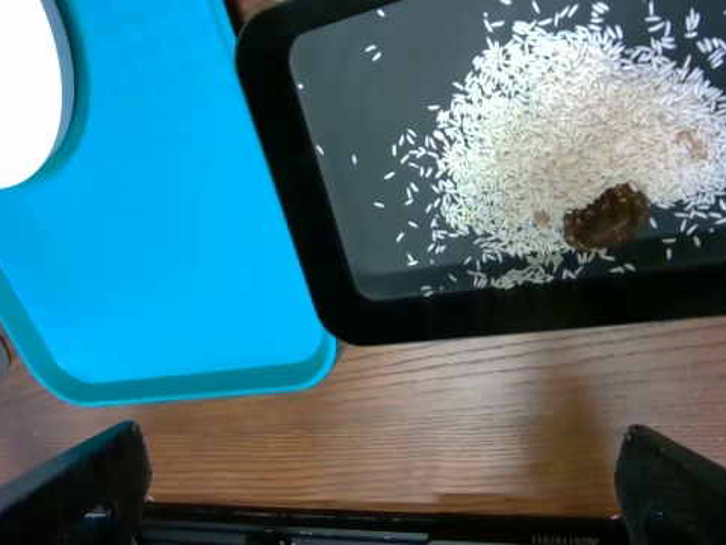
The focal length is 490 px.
whether the black tray at (505, 308) is farther from the viewer than the point at (592, 223)
Return JSON. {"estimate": true}
whether the point at (593, 85) is farther from the viewer than the point at (298, 124)
Return JSON. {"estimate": false}
whether the point at (616, 44) is farther from the viewer than the point at (558, 324)
Return JSON. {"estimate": false}
whether the point at (714, 503) is farther from the viewer than the point at (681, 342)
Return JSON. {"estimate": false}
Checking: how far is the black tray at (505, 308) from the point at (681, 342)? Measure in metres. Return JSON. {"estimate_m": 0.101}
Find the real distance, not the image one, between the point at (616, 44) and the point at (558, 324). Measure in metres. Return JSON. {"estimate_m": 0.142}
